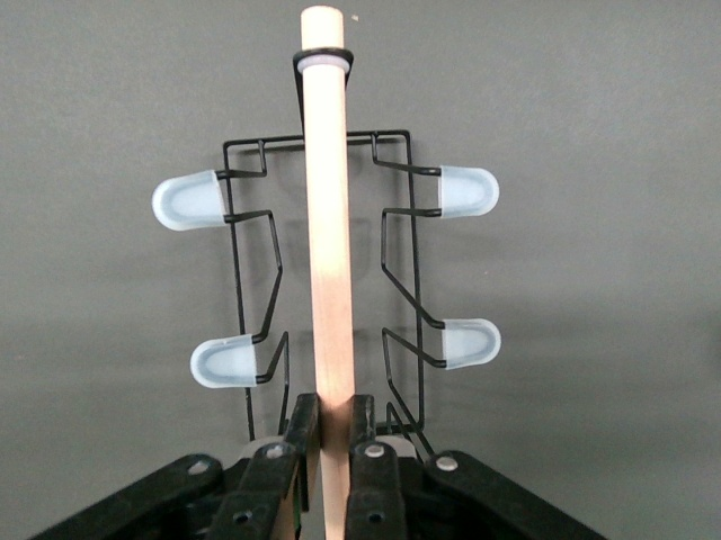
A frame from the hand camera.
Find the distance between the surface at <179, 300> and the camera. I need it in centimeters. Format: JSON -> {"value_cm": 33.2}
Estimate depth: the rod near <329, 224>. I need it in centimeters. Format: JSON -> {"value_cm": 14.3}
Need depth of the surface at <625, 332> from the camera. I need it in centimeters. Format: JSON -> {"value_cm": 37.0}
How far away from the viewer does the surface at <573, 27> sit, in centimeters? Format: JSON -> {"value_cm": 32.8}
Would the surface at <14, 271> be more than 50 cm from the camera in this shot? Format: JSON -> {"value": false}
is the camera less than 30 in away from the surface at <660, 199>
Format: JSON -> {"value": true}
